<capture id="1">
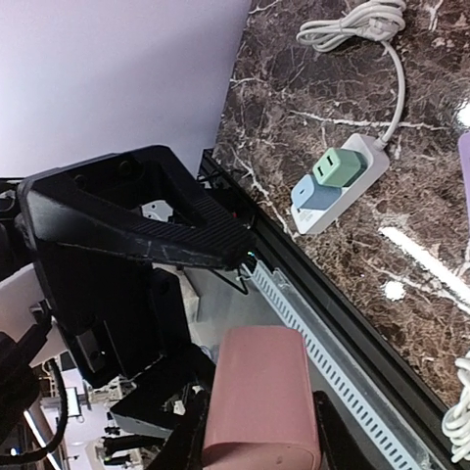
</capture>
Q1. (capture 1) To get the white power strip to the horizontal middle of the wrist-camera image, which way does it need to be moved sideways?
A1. left

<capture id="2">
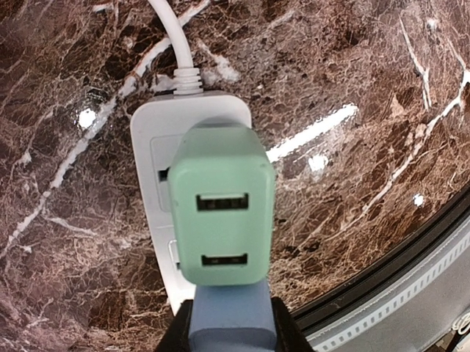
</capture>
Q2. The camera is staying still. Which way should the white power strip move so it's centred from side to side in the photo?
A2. right

